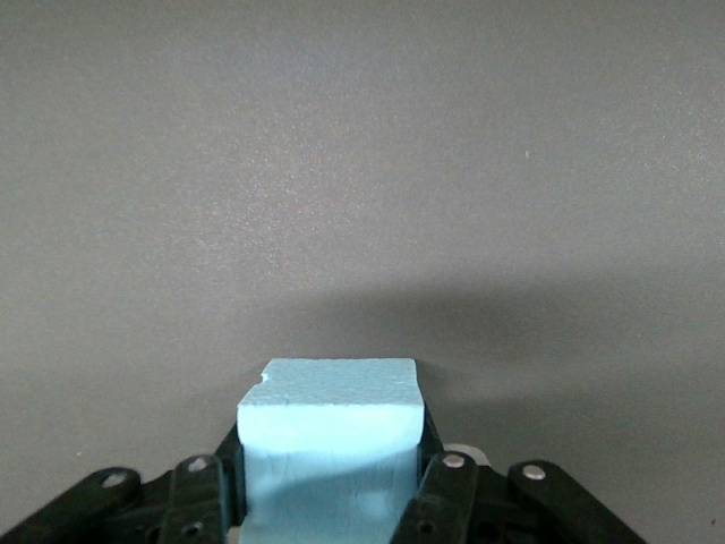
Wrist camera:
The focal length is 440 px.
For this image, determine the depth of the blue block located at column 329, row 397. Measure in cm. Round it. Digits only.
13

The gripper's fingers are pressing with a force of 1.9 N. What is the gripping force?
The gripping force is 1.9 N.

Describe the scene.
A black gripper holds a light blue block at the bottom of the view. Behind it is a plain grey surface with soft shadows, and nothing else is lying on it.

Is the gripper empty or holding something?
The gripper is holding something between its fingers.

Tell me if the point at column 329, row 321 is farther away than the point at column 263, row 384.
Yes

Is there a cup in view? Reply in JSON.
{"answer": "no"}

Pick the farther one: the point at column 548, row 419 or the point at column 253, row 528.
point at column 548, row 419

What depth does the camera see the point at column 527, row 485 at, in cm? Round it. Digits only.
10

